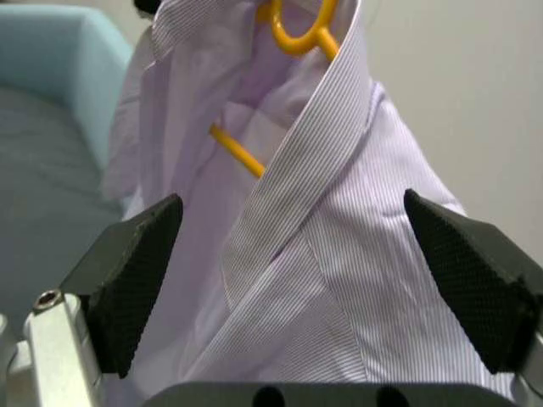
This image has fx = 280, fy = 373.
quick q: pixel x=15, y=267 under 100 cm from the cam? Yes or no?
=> yes
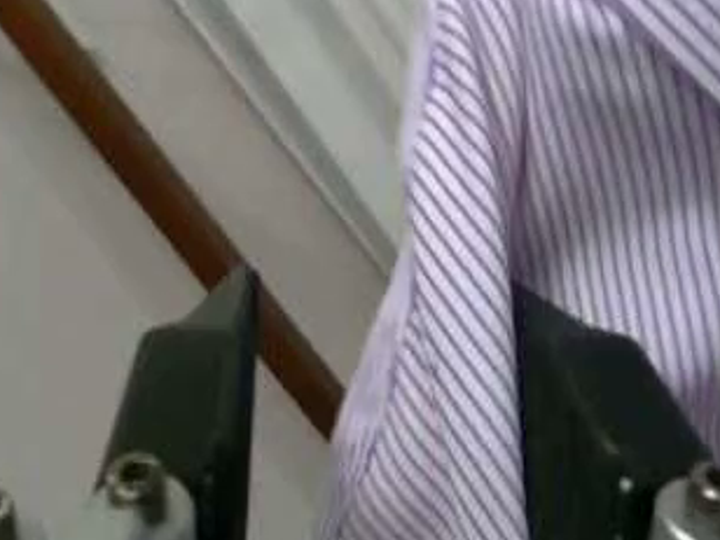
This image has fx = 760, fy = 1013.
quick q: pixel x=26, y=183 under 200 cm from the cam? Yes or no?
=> yes
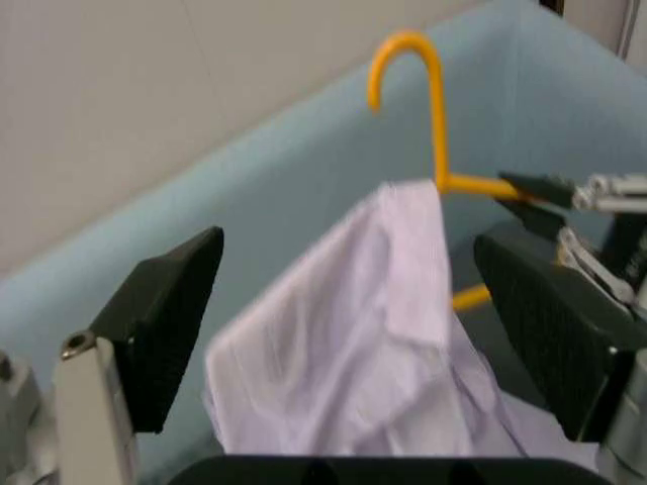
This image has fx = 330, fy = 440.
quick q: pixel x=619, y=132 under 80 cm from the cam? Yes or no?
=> yes
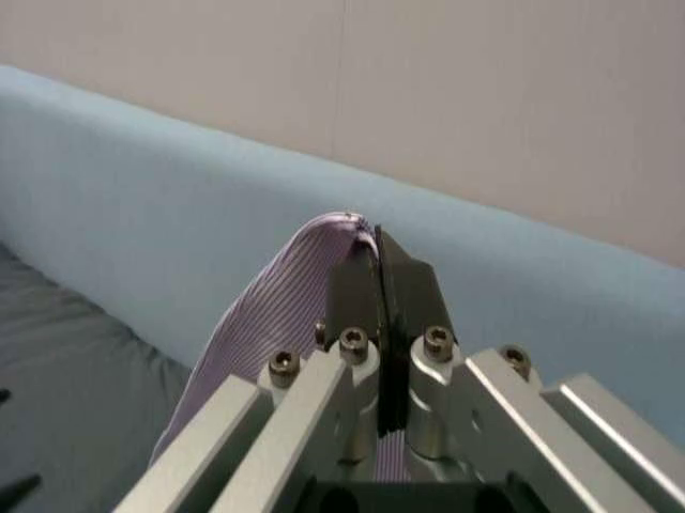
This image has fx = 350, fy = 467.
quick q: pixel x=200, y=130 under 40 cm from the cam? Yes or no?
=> no
